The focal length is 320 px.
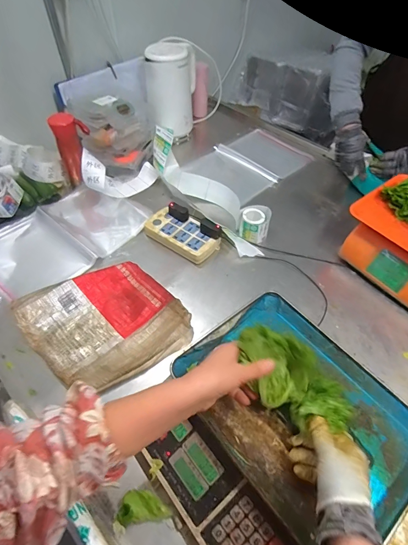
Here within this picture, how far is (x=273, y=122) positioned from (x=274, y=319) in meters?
1.088

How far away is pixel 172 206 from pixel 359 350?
0.529m

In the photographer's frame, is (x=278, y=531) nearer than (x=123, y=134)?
Yes

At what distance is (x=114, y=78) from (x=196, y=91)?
0.289 meters

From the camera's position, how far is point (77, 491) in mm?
306

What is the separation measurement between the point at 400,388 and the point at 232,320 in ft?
1.119

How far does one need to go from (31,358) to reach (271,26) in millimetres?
1614

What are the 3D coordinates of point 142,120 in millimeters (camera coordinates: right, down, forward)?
(-205, -501, 1053)

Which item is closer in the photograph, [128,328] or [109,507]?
[109,507]

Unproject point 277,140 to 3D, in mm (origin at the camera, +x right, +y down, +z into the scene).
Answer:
(249, -446, 1073)

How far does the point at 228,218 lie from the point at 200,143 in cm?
49.6

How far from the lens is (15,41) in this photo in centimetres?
84.5

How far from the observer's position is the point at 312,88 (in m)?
1.174

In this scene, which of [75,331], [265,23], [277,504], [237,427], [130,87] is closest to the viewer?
[277,504]

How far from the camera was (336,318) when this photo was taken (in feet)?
2.173

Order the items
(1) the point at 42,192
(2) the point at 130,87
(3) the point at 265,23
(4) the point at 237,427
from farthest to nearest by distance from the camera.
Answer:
(3) the point at 265,23 → (2) the point at 130,87 → (1) the point at 42,192 → (4) the point at 237,427

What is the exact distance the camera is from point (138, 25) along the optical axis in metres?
0.941

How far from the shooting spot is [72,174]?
884mm

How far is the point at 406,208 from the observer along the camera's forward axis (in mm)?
675

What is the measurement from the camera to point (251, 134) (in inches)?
42.12

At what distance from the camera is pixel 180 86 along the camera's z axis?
96.3 centimetres

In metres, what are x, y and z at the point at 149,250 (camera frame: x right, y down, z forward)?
(-0.133, -0.054, 0.774)

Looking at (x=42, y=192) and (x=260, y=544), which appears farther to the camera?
(x=42, y=192)
